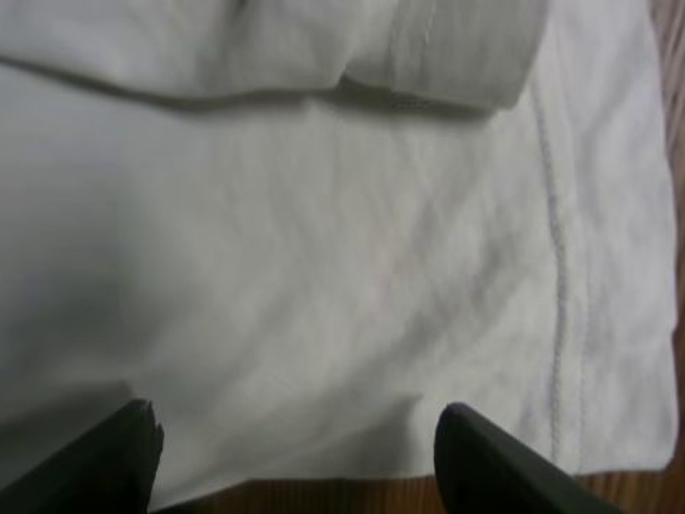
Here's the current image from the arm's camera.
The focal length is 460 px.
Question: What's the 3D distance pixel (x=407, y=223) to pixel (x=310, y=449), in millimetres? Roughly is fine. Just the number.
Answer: 60

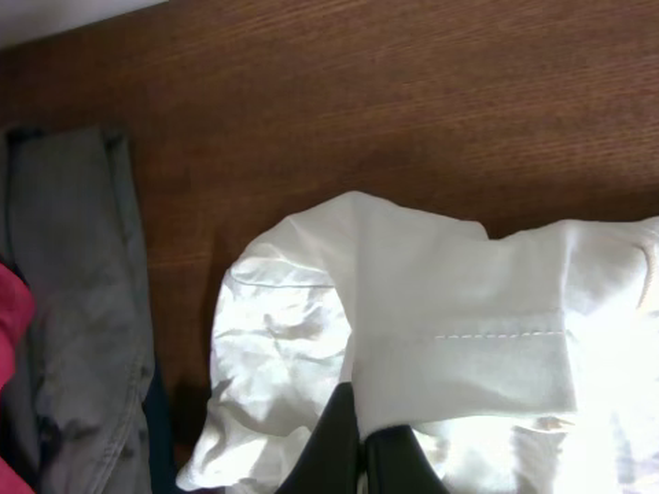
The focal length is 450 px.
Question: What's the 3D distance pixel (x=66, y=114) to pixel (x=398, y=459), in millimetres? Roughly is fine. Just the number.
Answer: 295

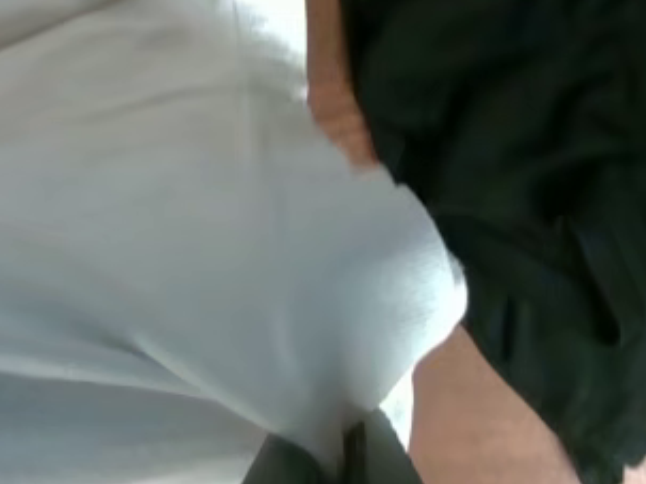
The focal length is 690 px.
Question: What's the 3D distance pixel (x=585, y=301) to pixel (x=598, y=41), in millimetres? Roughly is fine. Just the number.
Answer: 122

